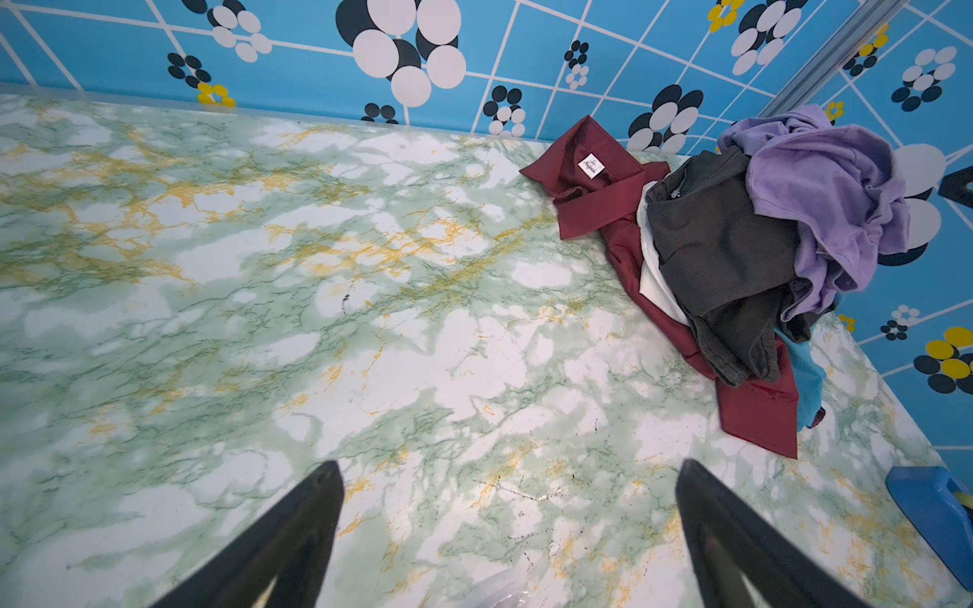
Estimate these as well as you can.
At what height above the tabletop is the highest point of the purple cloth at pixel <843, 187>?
23.0cm.
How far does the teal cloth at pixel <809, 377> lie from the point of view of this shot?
44.3cm.
